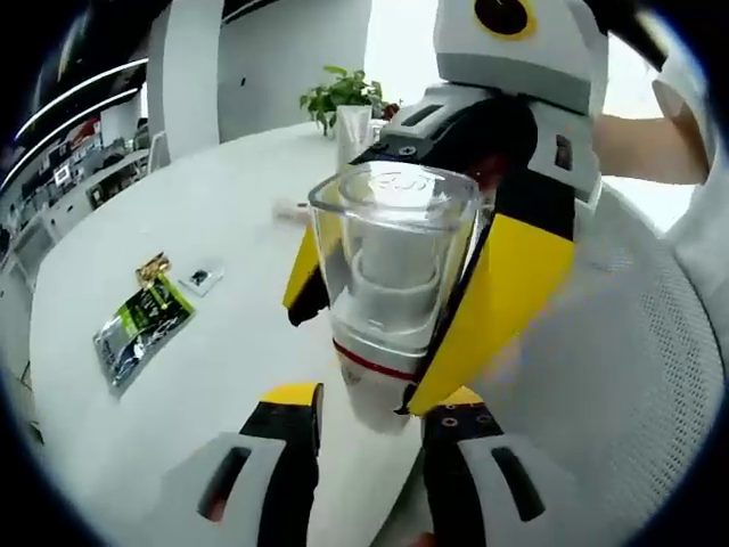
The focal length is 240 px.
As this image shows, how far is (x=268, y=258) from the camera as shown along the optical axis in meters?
0.304

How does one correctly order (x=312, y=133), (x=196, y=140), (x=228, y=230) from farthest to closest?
(x=196, y=140) > (x=312, y=133) > (x=228, y=230)

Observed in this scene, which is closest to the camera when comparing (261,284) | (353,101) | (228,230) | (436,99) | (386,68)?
(436,99)

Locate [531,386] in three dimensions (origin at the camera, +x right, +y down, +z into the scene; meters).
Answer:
(0.173, 0.122, 0.194)

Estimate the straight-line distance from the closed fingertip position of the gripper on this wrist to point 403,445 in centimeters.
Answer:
9.5

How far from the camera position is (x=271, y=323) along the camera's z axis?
22.9cm

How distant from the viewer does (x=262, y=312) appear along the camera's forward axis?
23.8cm

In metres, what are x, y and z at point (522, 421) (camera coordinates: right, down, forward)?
(0.149, 0.144, 0.167)

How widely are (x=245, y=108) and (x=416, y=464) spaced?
3697mm

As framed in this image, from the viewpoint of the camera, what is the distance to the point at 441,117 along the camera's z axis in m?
0.081

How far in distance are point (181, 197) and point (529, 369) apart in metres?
0.750

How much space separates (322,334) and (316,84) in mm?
2862

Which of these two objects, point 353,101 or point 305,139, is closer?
point 353,101

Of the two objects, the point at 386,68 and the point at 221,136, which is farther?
the point at 221,136

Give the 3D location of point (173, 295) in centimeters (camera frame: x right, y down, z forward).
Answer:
(-25.0, 2.9, 23.2)

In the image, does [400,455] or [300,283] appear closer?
[300,283]

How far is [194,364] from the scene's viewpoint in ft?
0.583

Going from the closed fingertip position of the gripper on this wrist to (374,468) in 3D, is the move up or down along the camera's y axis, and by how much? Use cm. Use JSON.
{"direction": "down", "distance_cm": 9.7}

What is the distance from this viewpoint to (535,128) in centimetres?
6.4

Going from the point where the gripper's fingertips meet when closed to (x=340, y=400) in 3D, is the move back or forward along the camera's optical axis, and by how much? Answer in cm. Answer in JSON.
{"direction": "forward", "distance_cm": 5.5}

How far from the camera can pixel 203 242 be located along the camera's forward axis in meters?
0.319

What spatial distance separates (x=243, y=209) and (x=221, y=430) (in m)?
0.382

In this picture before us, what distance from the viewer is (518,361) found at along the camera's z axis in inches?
8.56

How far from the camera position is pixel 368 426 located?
0.538ft

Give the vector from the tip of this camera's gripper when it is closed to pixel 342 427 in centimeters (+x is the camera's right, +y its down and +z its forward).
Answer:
(-1.9, 7.2, 3.7)

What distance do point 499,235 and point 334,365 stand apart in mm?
191
